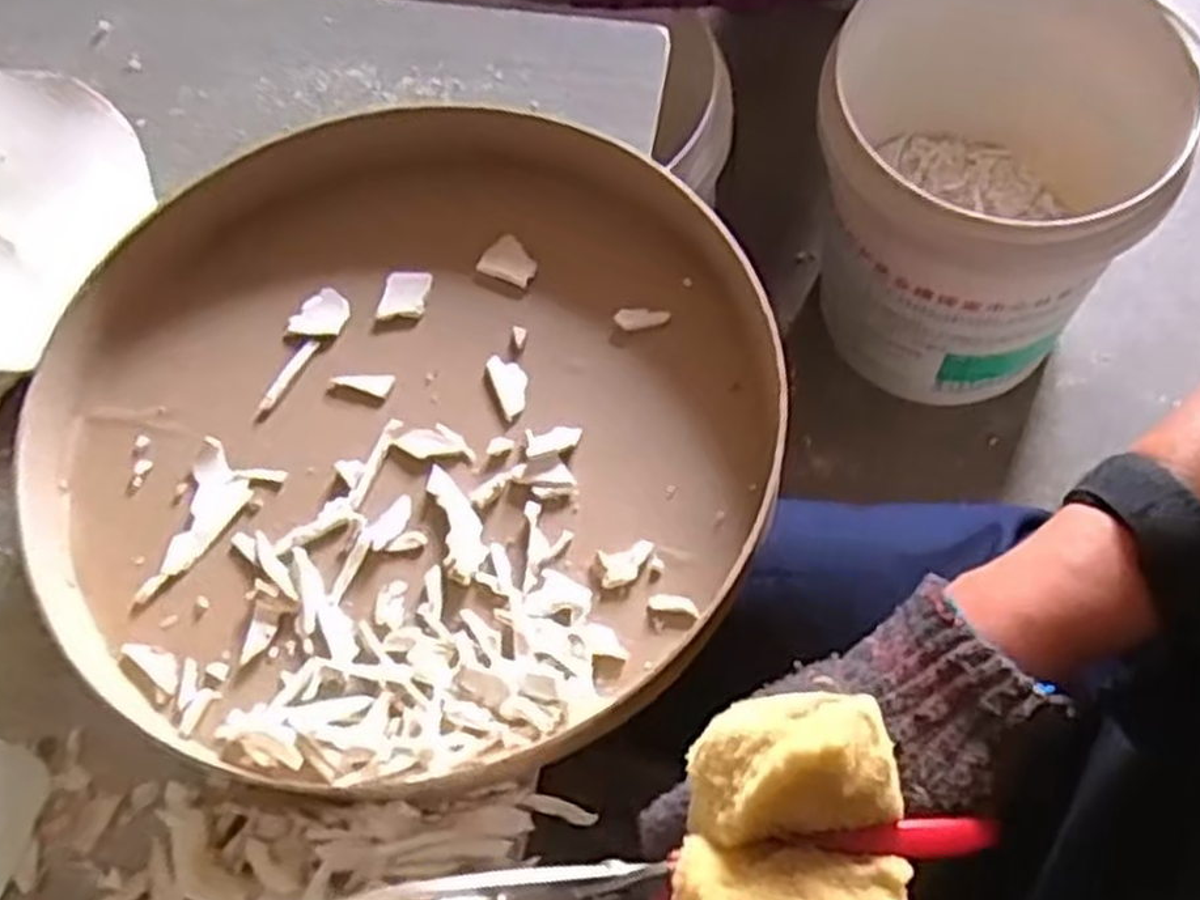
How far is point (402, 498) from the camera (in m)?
0.420
